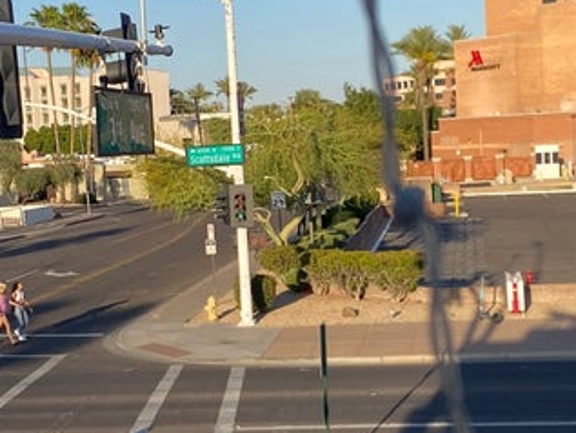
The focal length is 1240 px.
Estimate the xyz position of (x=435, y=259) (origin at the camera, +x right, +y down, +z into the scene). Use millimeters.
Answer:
(284, 82, 2385)

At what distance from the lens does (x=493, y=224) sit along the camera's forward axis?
52.6 meters

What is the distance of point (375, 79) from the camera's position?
2201 mm

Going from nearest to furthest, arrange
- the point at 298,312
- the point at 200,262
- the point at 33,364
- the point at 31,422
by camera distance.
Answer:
the point at 31,422 → the point at 33,364 → the point at 298,312 → the point at 200,262

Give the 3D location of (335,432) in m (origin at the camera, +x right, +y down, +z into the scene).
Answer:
(0.64, 2.92, 16.81)

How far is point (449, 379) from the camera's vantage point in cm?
240

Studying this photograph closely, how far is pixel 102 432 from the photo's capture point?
1746 cm

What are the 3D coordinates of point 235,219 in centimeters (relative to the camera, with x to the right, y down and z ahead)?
(-115, 6, 2701)

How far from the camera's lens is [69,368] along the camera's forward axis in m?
23.5

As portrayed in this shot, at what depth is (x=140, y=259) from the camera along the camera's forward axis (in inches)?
1866

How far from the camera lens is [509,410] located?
17831 millimetres

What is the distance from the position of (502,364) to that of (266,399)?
4880mm

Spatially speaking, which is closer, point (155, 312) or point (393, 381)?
point (393, 381)

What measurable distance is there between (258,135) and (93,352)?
1323 cm

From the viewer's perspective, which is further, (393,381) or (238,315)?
(238,315)

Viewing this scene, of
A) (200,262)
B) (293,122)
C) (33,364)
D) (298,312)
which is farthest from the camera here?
(200,262)

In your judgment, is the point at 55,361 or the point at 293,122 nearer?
the point at 55,361

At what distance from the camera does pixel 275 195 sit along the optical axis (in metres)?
32.4

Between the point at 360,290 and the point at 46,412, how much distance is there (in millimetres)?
11825

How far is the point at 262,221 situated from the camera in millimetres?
35894

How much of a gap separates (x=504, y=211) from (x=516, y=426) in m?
44.3

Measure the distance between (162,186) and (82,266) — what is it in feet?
26.1

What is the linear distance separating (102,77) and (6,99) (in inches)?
226
